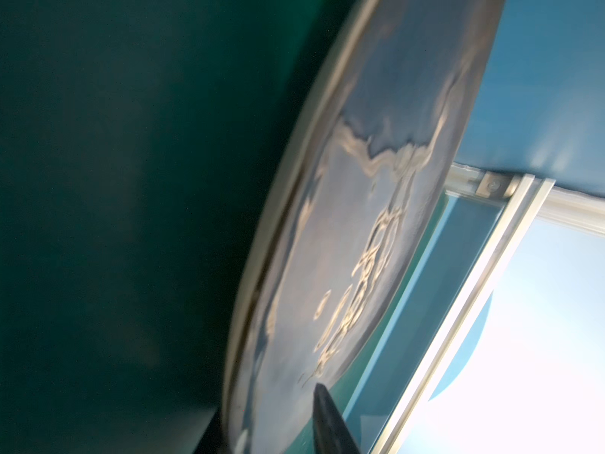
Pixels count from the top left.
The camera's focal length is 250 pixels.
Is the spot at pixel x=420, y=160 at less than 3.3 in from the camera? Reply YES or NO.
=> NO
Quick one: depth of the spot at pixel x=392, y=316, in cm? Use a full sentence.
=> The spot at pixel x=392, y=316 has a depth from the camera of 44.3 cm.
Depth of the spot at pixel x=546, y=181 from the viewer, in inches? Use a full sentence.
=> Relative to the camera, the spot at pixel x=546, y=181 sits at a depth of 13.2 in.
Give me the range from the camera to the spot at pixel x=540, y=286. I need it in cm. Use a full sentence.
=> Measured from the camera, the spot at pixel x=540, y=286 is 37.0 cm away.
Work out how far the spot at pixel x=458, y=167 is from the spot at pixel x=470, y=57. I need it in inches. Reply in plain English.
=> Straight-line distance, the spot at pixel x=458, y=167 to the spot at pixel x=470, y=57: 13.0 in.
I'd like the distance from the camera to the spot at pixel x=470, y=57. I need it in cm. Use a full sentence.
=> From where the picture was taken, the spot at pixel x=470, y=57 is about 10.4 cm away.
